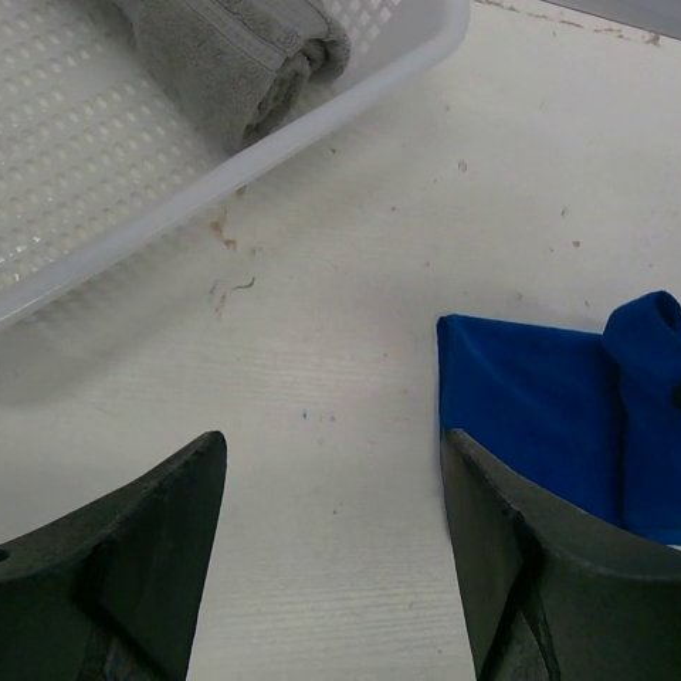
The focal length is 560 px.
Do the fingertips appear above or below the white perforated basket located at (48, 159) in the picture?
Below
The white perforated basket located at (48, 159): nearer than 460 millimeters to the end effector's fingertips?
Yep
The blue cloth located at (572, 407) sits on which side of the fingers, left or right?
Right
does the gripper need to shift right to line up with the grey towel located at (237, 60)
Nope
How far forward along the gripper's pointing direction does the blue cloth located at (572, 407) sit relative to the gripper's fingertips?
150 millimeters
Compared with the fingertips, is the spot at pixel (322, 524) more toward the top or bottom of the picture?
Bottom
